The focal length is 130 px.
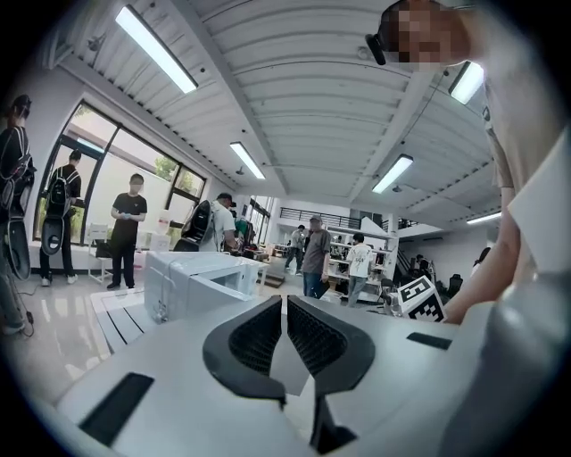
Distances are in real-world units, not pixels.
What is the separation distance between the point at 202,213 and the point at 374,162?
8.962 ft

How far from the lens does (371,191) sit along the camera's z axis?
320.8 centimetres

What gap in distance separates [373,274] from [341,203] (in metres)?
2.345

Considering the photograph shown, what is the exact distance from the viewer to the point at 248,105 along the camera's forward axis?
1.433 meters

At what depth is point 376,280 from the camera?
3.231 metres

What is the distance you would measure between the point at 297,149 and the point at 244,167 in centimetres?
162.1

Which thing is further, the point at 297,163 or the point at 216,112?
the point at 297,163

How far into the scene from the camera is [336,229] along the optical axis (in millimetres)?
3526

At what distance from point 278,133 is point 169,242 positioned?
294.4 centimetres

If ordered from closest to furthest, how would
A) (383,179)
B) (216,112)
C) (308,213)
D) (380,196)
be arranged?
(216,112)
(383,179)
(380,196)
(308,213)

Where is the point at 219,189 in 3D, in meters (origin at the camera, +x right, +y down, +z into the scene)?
(-2.103, -1.264, 3.954)

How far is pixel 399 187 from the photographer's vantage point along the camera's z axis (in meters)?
2.062

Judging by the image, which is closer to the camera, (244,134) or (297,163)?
(244,134)

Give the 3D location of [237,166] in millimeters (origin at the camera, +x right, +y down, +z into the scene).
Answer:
(-1282, -1702, 3348)

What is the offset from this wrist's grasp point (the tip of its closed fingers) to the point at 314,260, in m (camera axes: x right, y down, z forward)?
(0.394, 0.372, 1.705)

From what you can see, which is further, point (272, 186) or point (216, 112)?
point (272, 186)

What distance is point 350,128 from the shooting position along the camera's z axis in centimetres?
158.0

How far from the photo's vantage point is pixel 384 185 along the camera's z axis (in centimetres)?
213.7

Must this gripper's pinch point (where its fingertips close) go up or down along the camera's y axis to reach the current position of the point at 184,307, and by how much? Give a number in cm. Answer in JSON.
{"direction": "down", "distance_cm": 18.5}

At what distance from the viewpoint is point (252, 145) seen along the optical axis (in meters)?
2.382

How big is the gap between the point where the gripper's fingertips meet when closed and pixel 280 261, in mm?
5472

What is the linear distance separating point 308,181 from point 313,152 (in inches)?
48.26

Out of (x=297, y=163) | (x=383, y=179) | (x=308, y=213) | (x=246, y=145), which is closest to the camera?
(x=383, y=179)

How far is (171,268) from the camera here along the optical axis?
34.3 cm

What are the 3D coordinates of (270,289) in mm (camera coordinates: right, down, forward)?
(-369, 1537, 3263)

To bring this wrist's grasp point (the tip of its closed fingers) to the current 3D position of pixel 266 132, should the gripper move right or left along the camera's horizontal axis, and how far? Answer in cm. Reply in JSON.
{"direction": "left", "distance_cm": 32.9}

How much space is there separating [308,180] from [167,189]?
3.572m
